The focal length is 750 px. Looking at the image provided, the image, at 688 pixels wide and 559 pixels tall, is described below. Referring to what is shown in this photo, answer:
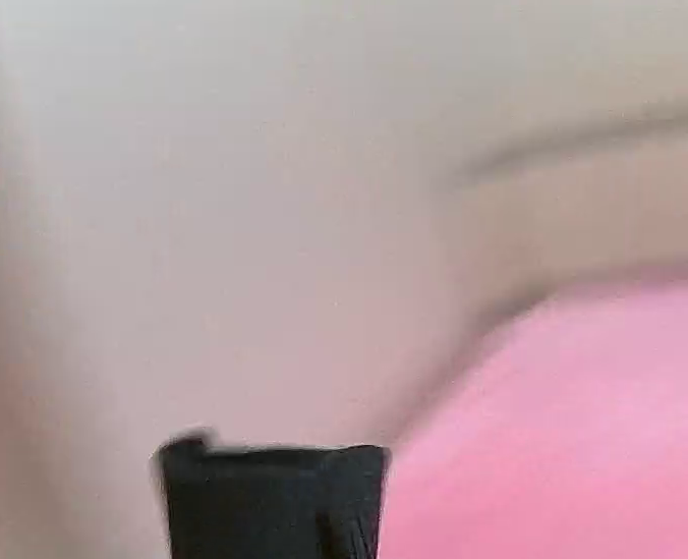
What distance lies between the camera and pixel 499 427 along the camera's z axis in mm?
806

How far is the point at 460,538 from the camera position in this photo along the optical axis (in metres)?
0.622

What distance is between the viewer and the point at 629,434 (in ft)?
2.294

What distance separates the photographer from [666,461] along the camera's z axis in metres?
0.625

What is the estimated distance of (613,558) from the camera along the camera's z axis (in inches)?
20.48

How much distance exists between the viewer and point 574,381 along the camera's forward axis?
2.817 ft

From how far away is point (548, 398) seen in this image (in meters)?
0.833
